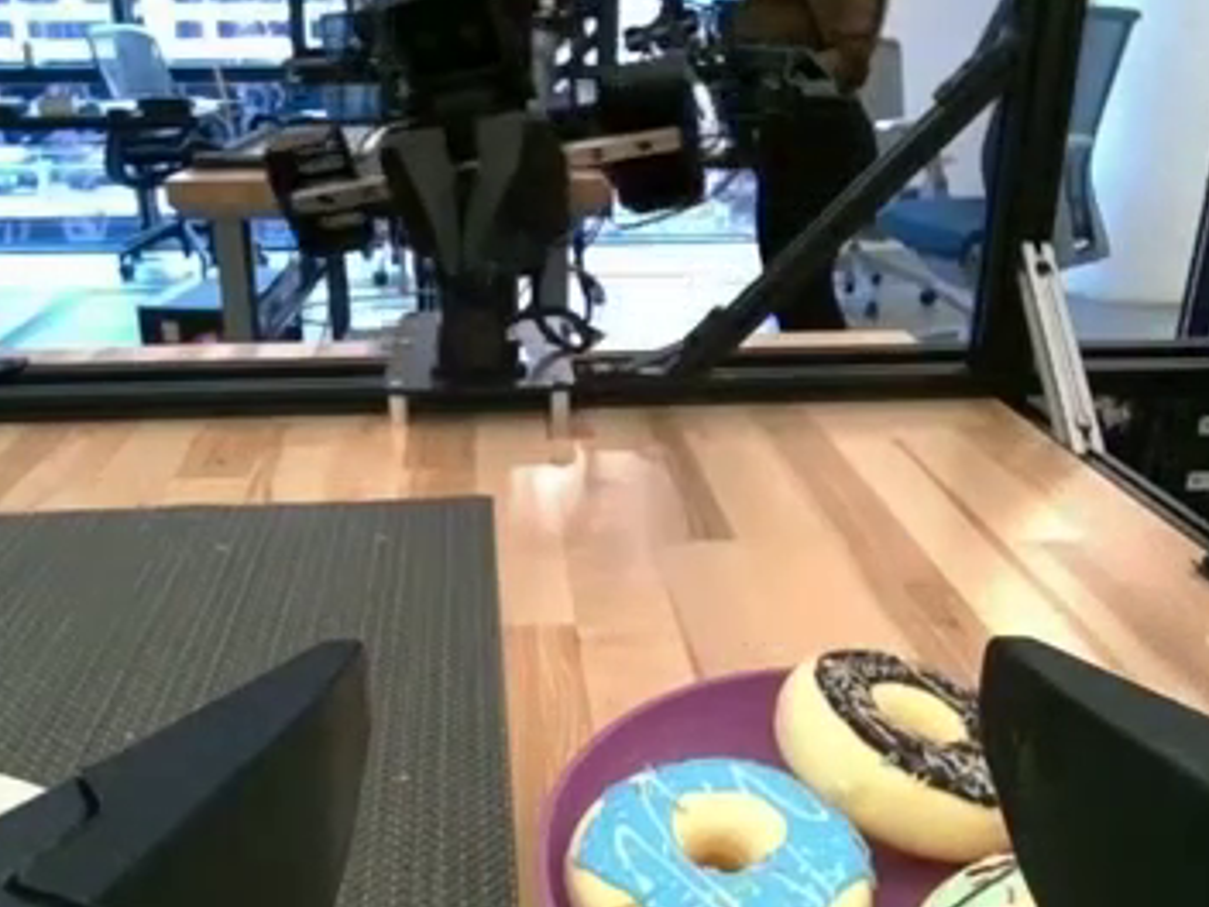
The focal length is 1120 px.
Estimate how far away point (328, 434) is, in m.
0.701
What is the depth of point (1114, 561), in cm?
53.7
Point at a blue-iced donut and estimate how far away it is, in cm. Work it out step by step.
Location: (722, 881)
Endpoints: (568, 886), (874, 886)
Apparent span = 874 - 568 = 306 px
Real span ≈ 7.9 cm
Depth = focal length × real span / apparent span = 1120 × 7.9 / 306 = 28.9 cm
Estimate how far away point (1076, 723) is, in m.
0.087
